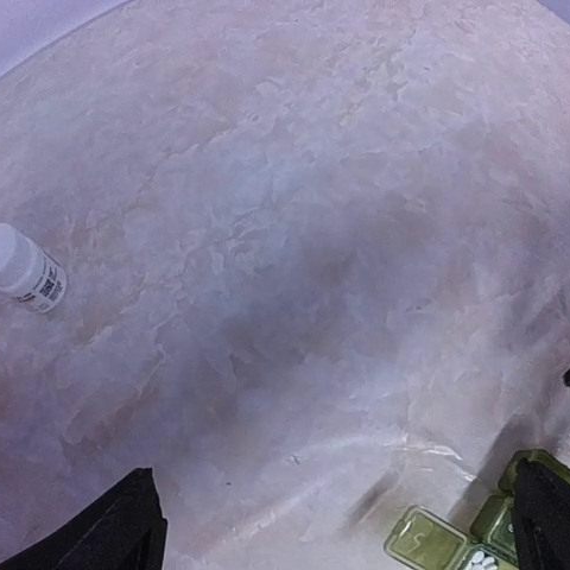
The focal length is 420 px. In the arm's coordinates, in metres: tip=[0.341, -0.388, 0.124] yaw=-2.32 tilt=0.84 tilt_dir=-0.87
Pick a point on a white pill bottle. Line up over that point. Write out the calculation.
White pill bottle: at (10, 260)
Where the gripper would land: (305, 468)
Offset right in the image: about -0.149 m
Offset up in the image: about 0.085 m
Image right, in the arm's axes = (cos(yaw), sin(yaw)) = (cos(-2.32), sin(-2.32)) = (-0.681, -0.732)
Image up, in the arm's axes = (-sin(yaw), cos(yaw)) = (0.732, -0.681)
Move = offset right * image right + offset up * image up = -0.149 * (-0.681, -0.732) + 0.085 * (0.732, -0.681) = (0.164, 0.051) m
Goal = tip + move = (0.341, -0.388) + (0.164, 0.051) = (0.505, -0.337) m
Distance to move = sqrt(0.164^2 + 0.051^2) = 0.172 m
Lined up before the move (within 0.02 m)? 0.172 >= 0.02, so no
